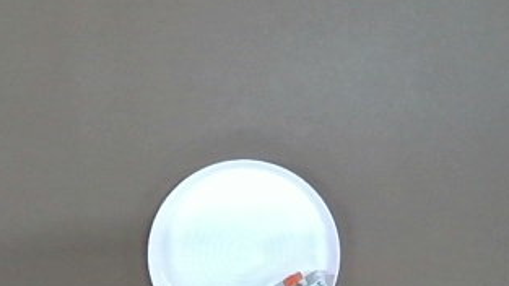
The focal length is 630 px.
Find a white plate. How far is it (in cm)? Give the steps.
Pixel: (243, 225)
Edge pixels: (148, 254), (339, 254)
Apparent span = 339 − 148 = 191 px
Actual span ≈ 18.4 cm
Distance from the camera = focal length × actual span ÷ apparent span = 630 × 18.4 ÷ 191 = 60.7 cm
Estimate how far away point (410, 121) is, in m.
0.602
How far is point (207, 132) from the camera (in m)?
0.606
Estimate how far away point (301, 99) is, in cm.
60.1
